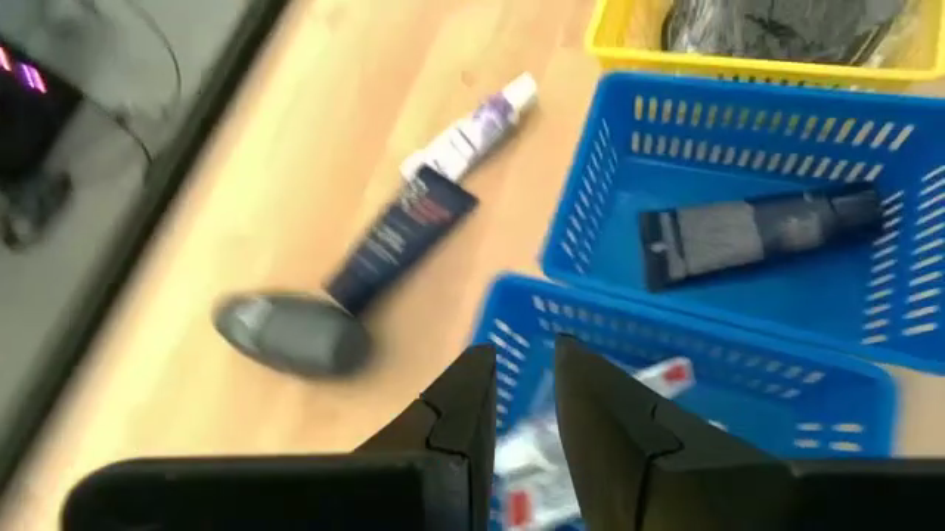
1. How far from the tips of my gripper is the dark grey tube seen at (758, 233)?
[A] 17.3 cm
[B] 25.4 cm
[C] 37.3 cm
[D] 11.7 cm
A
